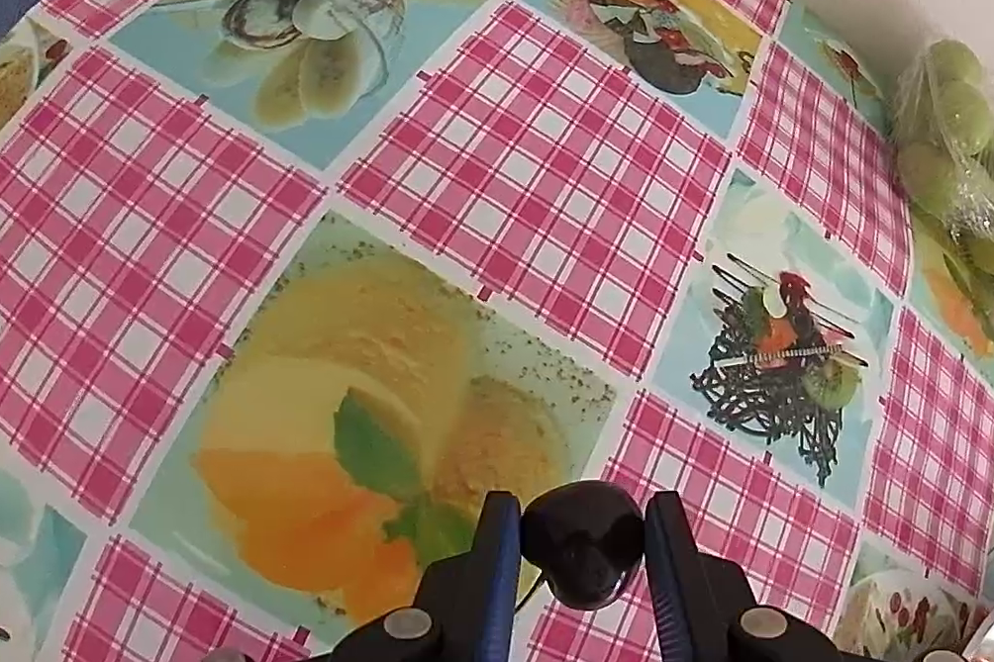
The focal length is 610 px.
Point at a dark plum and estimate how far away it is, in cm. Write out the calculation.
Location: (584, 551)
Endpoints: (541, 575), (635, 502)
Span in pixels = sqrt((635 - 541)**2 + (575 - 502)**2) = 119 px
Real span ~ 2.4 cm
Depth = focal length * real span / span in pixels = 610 * 2.4 / 119 = 12.3 cm
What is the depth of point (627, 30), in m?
0.26
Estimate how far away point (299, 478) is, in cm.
15.5
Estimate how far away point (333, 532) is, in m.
0.15
